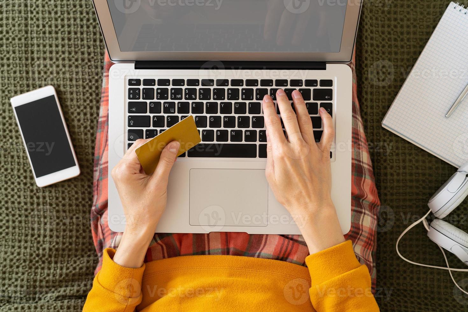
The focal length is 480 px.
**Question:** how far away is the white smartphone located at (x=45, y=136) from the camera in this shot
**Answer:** 757 mm

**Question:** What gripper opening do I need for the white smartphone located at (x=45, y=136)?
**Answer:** 73 mm

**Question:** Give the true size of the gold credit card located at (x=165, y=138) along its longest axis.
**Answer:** 82 mm

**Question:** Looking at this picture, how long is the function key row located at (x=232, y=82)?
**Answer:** 264 mm

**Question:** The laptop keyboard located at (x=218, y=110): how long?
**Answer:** 266 mm

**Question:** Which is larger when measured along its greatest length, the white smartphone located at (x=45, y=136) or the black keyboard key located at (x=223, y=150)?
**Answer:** the white smartphone

